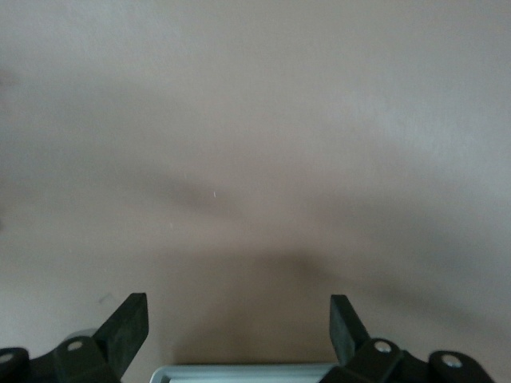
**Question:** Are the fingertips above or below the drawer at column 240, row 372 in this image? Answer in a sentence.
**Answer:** The fingertips appear above the drawer at column 240, row 372 in the image.

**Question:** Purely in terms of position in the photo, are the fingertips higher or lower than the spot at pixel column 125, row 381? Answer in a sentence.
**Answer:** In the photo, the fingertips appear higher than the spot at pixel column 125, row 381.

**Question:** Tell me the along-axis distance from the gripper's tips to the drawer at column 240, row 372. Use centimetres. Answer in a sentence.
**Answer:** Along where the gripper points, the separation between its tips and the drawer at column 240, row 372 is 18.8cm.

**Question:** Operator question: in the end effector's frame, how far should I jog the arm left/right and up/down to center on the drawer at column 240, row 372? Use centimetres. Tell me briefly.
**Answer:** Shift 1.1cm left and 16.6cm down.

